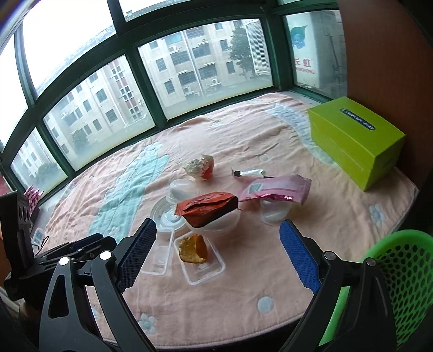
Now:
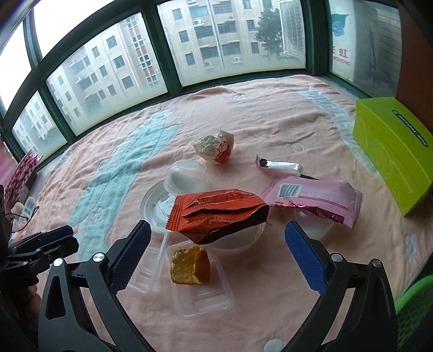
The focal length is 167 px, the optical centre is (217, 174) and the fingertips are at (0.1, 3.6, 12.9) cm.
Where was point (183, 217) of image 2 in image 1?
[184, 210]
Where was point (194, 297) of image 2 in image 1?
[198, 273]
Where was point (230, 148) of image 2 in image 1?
[211, 167]
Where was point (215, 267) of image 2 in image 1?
[211, 248]
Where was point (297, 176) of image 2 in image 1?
[262, 178]
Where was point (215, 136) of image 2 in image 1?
[199, 159]
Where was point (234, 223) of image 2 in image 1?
[216, 209]
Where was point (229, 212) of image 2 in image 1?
[212, 204]
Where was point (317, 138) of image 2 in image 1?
[280, 147]
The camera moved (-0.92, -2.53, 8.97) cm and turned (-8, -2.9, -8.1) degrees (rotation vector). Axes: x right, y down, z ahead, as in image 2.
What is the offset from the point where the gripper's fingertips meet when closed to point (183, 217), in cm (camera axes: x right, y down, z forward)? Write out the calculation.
Same point in image 1: (184, 210)
Lens distortion: small
With the camera's turn undone = (184, 210) rotated by (8, 2.9, 8.1) degrees = (190, 182)
Disparity in y = 182 - 217 = -35 px
Pixels from centre = 182 - 174 = 8 px
Depth = (focal length × move down - pixels from centre × move ahead) / disparity = (167 × (-2.53) - 8 × 8.97) / (-35) = (-422.51 - 71.76) / (-35) = -494.27 / (-35) = 14.1 cm
Right of the camera ≈ -3.1 cm
Down from the camera ≈ 3.7 cm
From the fingertips = (right, down, depth) - fingertips = (-3.1, 3.7, 14.1) - (0.1, 3.6, 12.9) = (-3.2, 0.1, 1.2) cm
Between the fingers? maybe
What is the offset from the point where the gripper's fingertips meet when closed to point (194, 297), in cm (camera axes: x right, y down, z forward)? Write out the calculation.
Same point in image 1: (198, 273)
Lens distortion: too large to triangulate
Depth ≈ 15.0 cm
Right of the camera ≈ -2.6 cm
Down from the camera ≈ 13.9 cm
From the fingertips = (right, down, depth) - fingertips = (-2.6, 13.9, 15.0) - (0.1, 3.6, 12.9) = (-2.7, 10.3, 2.1) cm
Between the fingers? no
